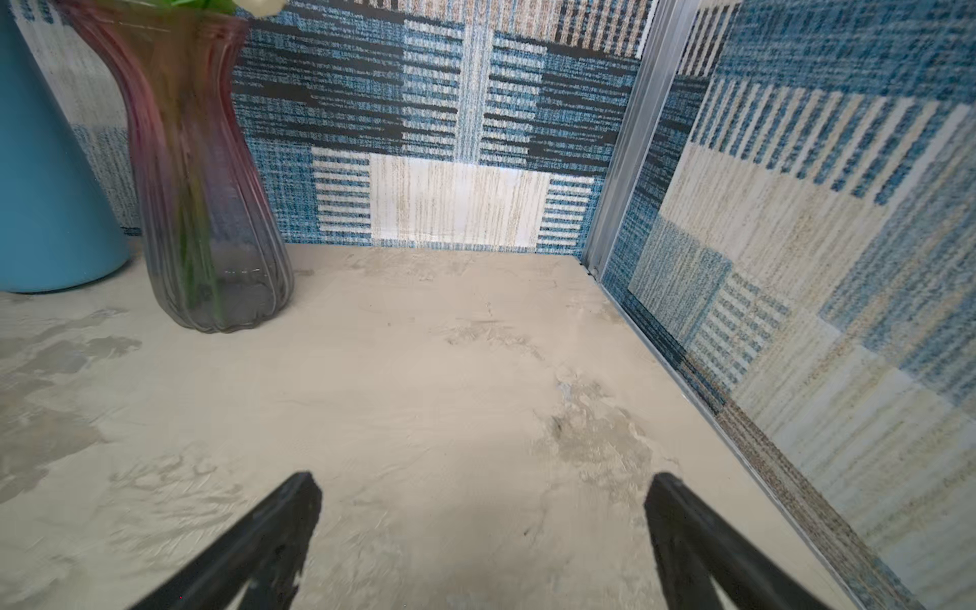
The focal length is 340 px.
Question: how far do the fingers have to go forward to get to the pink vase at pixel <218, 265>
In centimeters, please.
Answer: 20.2

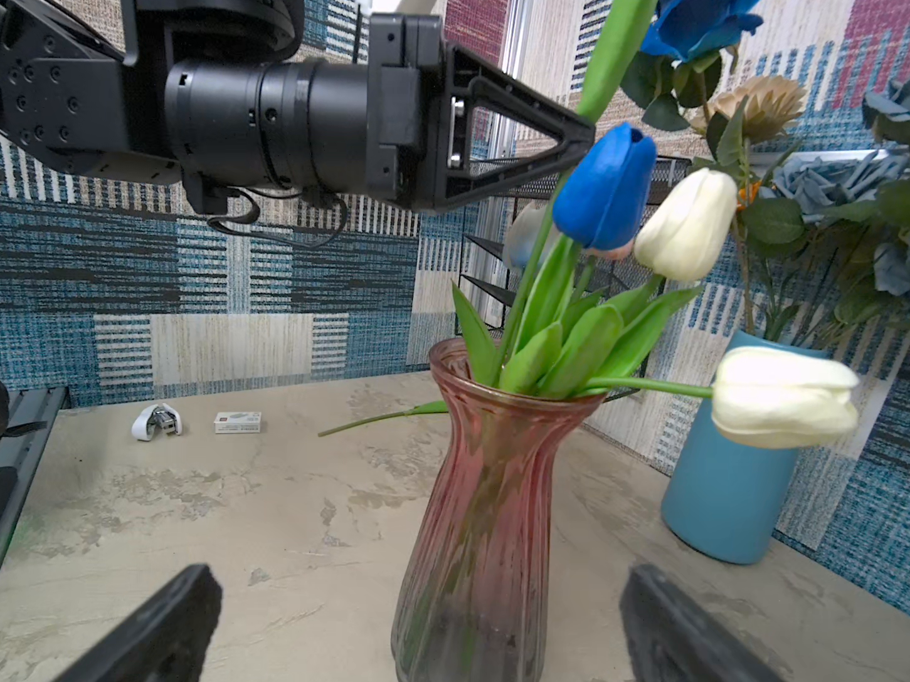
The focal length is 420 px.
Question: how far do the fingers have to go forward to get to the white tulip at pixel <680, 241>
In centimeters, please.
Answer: 11.9

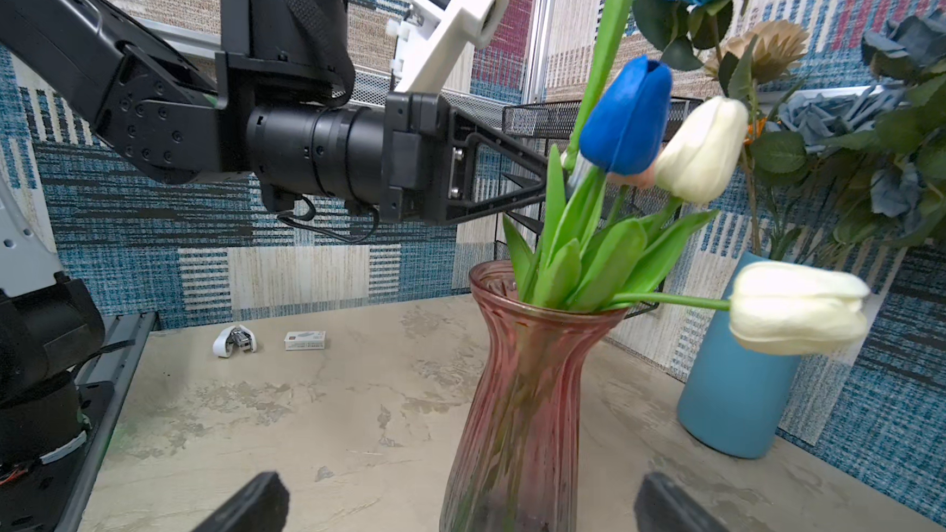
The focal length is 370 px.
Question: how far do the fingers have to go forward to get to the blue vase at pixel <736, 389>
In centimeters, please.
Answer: 25.3

